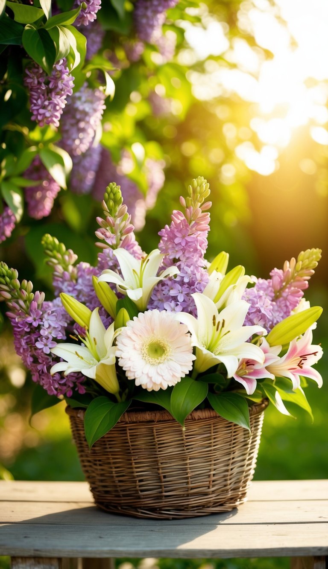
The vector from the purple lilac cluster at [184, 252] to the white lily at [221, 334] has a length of 0.4ft.
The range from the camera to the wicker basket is 3.9ft.
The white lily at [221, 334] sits 3.9ft from the camera.
